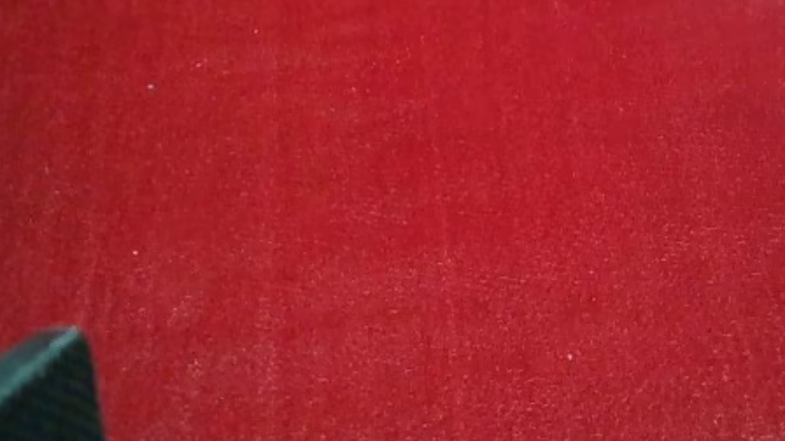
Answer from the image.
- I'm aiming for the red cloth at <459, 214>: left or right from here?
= left
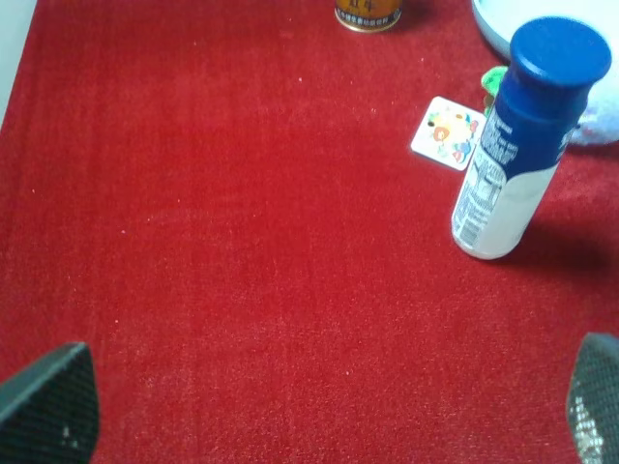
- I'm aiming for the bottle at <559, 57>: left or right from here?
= right
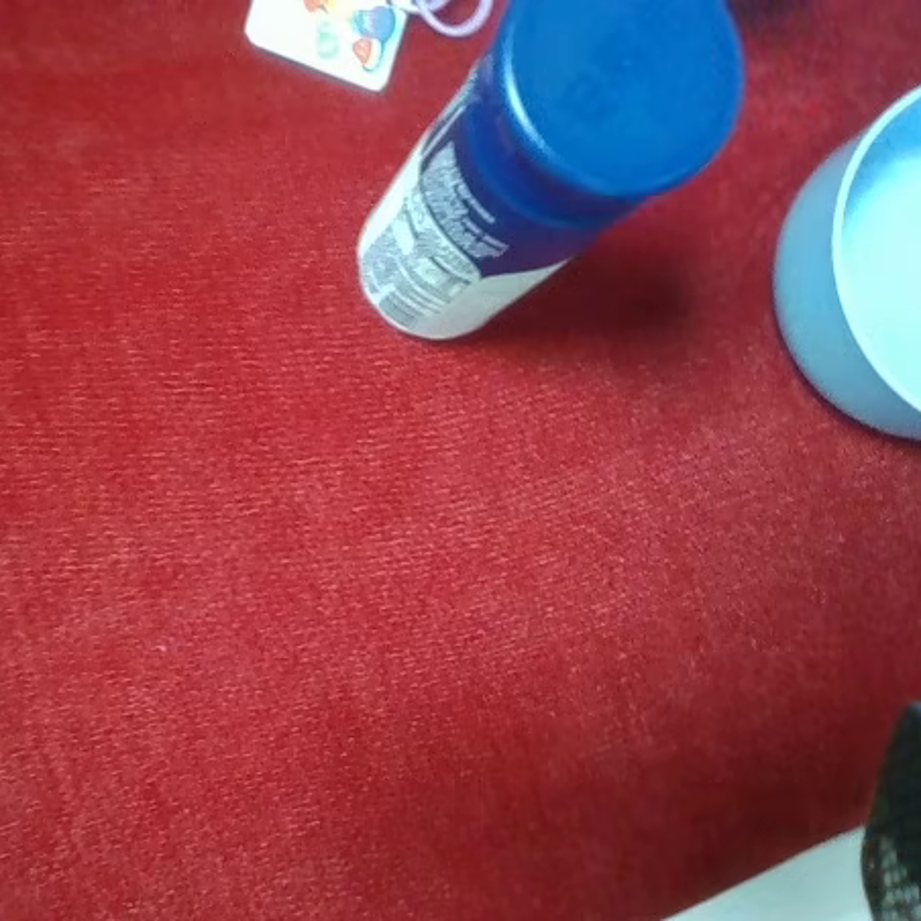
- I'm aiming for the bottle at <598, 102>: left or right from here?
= right
